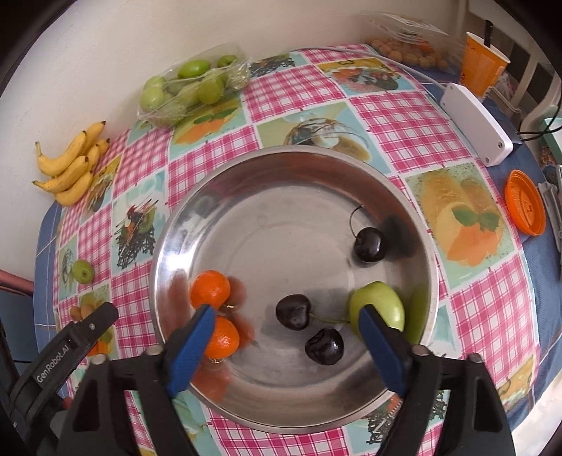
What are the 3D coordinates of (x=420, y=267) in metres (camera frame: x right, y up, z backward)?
(0.100, -0.015, -0.137)

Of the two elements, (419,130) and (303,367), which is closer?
(303,367)

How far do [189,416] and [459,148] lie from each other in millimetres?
432

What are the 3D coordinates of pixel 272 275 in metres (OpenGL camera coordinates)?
(-0.011, -0.024, -0.184)

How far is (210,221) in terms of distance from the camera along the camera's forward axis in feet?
0.656

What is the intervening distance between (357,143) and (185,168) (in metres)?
0.203

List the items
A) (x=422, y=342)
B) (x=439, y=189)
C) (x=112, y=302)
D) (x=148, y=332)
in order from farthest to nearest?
(x=112, y=302) → (x=148, y=332) → (x=439, y=189) → (x=422, y=342)

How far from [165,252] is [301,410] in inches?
7.06

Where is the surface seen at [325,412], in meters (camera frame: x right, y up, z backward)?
(0.030, -0.124, -0.124)

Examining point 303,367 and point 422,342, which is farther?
point 303,367

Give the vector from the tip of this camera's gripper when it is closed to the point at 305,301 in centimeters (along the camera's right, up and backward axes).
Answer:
(1.4, -0.4, -2.7)

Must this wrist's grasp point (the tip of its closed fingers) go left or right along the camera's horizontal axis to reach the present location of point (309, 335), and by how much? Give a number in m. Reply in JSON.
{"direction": "right", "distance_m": 0.019}

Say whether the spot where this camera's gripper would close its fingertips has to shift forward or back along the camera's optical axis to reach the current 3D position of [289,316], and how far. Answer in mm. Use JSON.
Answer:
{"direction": "forward", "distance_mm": 23}

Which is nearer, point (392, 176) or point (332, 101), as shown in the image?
point (392, 176)

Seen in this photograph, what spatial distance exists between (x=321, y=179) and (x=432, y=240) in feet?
0.384

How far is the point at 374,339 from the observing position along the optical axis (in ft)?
0.287

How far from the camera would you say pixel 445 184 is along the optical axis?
6.75 inches

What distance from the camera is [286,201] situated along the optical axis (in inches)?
7.72

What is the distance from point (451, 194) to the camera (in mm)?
168

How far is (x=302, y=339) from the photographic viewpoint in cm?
16.5

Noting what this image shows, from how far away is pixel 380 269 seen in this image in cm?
16.5

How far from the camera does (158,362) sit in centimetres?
6.4

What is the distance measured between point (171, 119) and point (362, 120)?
264 mm

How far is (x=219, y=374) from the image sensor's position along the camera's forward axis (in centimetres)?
16.0

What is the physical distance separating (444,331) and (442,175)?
0.155 meters

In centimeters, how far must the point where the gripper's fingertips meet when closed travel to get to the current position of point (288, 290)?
4.8

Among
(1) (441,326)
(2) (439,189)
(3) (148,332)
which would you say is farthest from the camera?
(3) (148,332)
